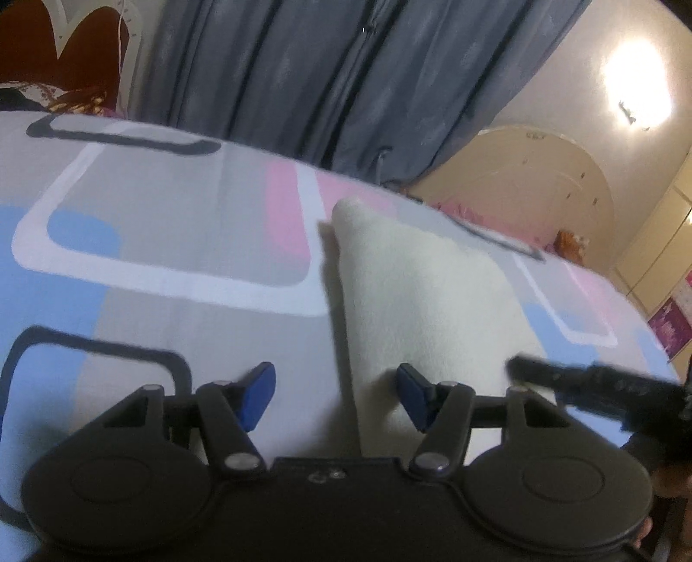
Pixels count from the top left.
How much further from the lens than point <262, 108> is point <582, 198>? (Unit: centimeters) A rough figure will do.
48 centimetres
How far does the camera sit from point <283, 231>? (Unit: centimeters) A rough figure will do.
25 centimetres
Work out how far point <348, 115> is from the camera's viewpoint. (Unit: centimeters) A rough figure will do.
105 centimetres
Distance of point <348, 115> relative to point <262, 108>? (Unit: centimeters) A rough figure will do.
31 centimetres
Point <425, 407>: more than 5.7 centimetres from the lens or not? (Y/N)
Y
how far point <582, 198> from point <283, 231>
(Unit: centimeters) A rough figure will do.
202 centimetres
What distance is point <395, 150> from the camera at? (Unit: centimeters) A rough figure will do.
113 centimetres
Point <508, 188> is how far from point <395, 150>? (Unit: centimeters) A rough figure will do.
69 centimetres
